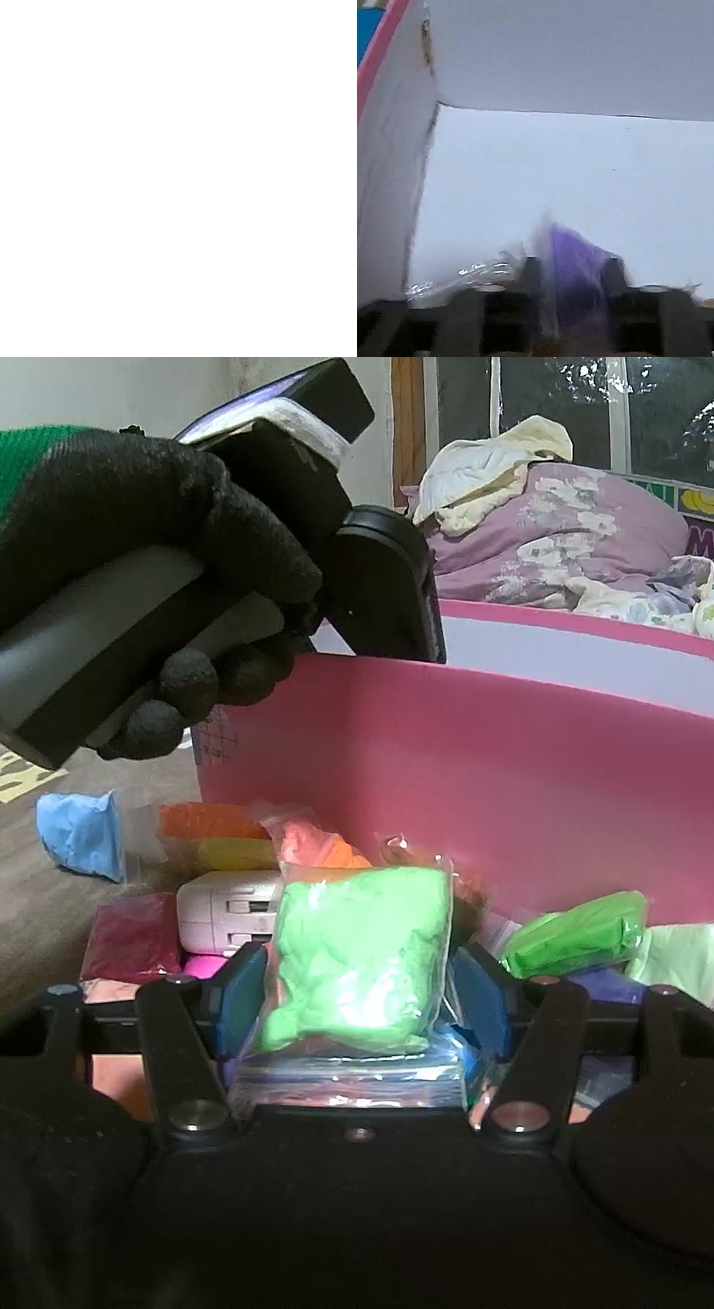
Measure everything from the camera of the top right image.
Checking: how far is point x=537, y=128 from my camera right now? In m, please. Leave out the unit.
0.258
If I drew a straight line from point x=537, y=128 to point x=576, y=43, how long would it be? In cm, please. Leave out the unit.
5.9
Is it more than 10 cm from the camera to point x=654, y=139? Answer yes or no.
yes
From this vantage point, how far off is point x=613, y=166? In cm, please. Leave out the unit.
24.5
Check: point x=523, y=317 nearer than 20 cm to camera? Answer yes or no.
yes
